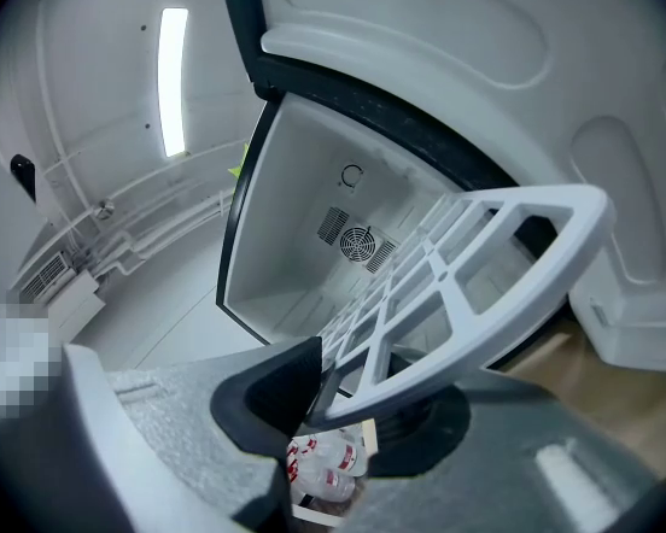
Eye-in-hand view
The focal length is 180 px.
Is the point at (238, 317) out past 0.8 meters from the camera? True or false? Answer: False
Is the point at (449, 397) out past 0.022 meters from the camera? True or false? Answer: True
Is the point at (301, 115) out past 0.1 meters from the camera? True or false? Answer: True
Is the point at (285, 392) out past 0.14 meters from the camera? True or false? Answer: False
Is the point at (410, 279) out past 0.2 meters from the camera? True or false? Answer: False
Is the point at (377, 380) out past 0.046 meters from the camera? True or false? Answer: True
